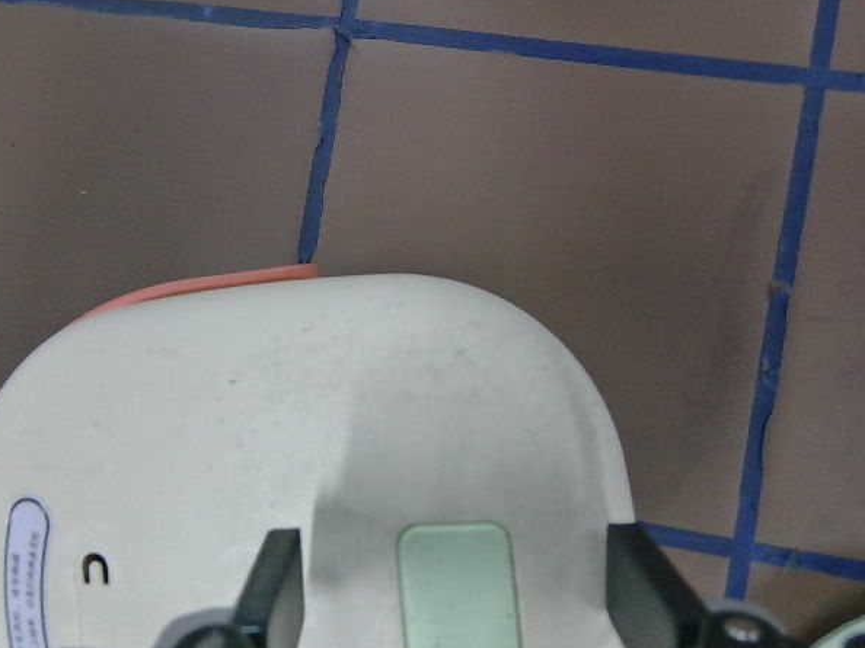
The button @ x=457, y=587 is located 14 millimetres from the end effector's fingertips.
